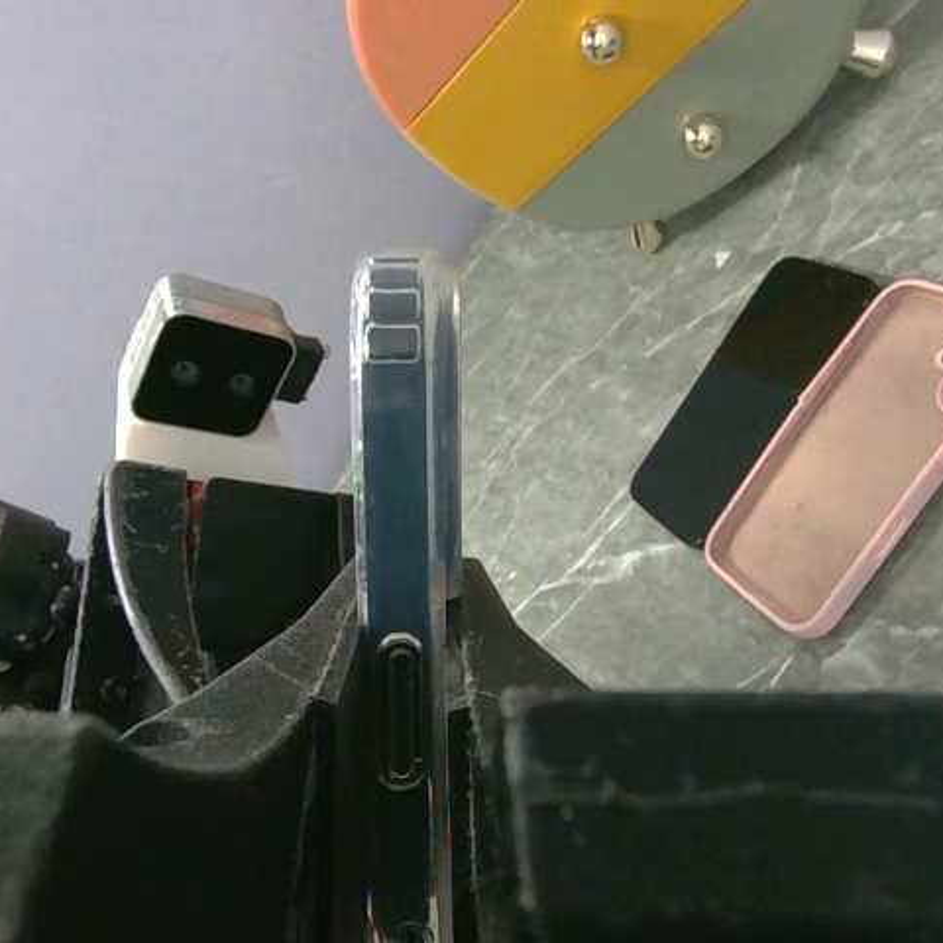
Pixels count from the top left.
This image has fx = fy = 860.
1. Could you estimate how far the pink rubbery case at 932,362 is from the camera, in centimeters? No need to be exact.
About 35 cm
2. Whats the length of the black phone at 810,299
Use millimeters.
About 147 mm
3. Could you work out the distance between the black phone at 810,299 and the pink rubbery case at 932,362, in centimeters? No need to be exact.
About 7 cm
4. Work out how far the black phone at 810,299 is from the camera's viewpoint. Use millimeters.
About 405 mm
